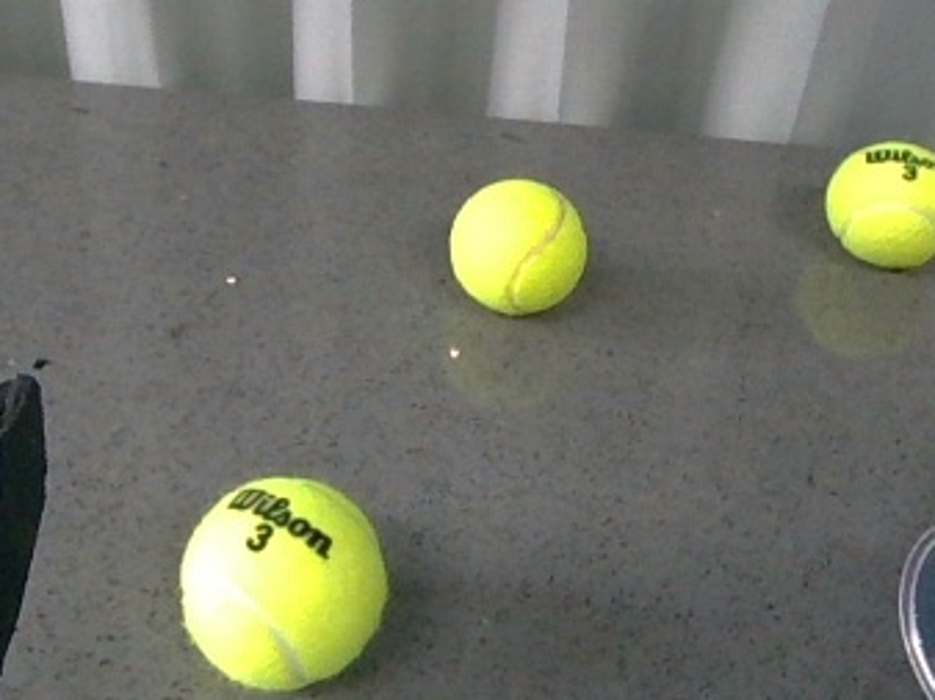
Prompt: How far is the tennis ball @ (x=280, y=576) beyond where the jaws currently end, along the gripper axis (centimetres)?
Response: approx. 16 cm

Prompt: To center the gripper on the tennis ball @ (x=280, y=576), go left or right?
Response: left

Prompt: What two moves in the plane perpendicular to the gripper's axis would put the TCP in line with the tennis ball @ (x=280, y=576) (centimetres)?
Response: left: 4 cm and down: 21 cm

